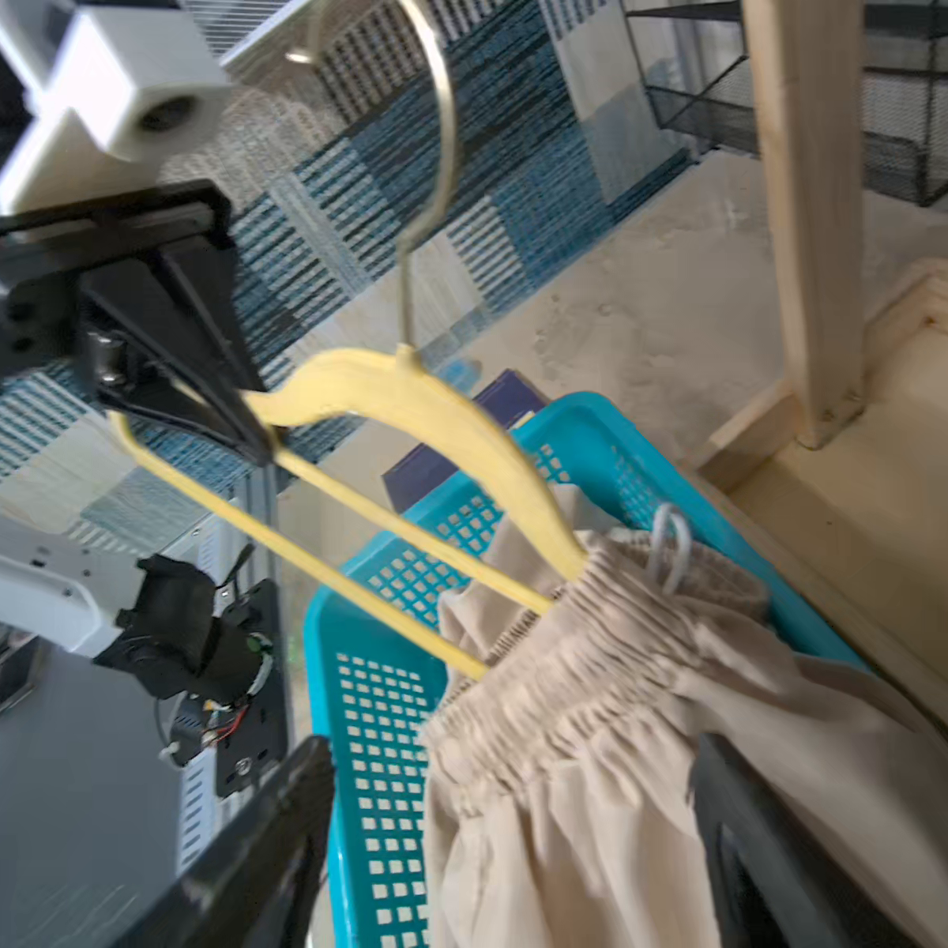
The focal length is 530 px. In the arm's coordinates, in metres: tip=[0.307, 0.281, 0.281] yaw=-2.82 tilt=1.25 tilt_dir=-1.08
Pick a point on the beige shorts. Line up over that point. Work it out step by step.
Beige shorts: at (625, 739)
Going straight down, the gripper lands at: (743, 919)
Offset right in the image ≈ 0.001 m
Offset up in the image ≈ 0.025 m
Image right, in the arm's axes = (cos(yaw), sin(yaw)) = (cos(-2.82), sin(-2.82)) = (-0.949, -0.316)
Image up, in the arm's axes = (-sin(yaw), cos(yaw)) = (0.316, -0.949)
Move = offset right × image right + offset up × image up = 0.001 × (-0.949, -0.316) + 0.025 × (0.316, -0.949) = (0.007, -0.024) m
New position = tip + move = (0.307, 0.281) + (0.007, -0.024) = (0.314, 0.257) m
Distance to move = √(0.007² + (-0.024)²) = 0.025 m
Lined up before moving (within 0.02 m)? 0.025 ≥ 0.02, so no
